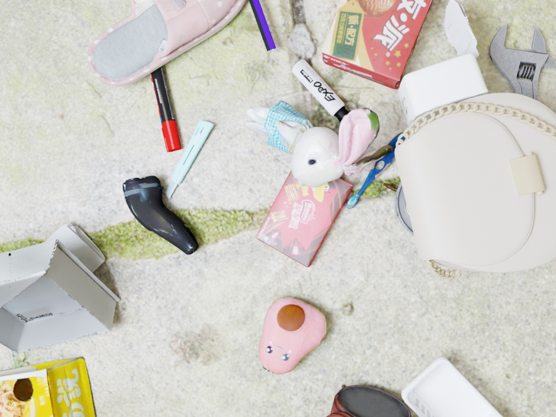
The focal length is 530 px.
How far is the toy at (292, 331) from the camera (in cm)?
74.7
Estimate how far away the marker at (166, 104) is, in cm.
78.1
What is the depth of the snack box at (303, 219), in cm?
75.5
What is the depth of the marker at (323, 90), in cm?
74.6
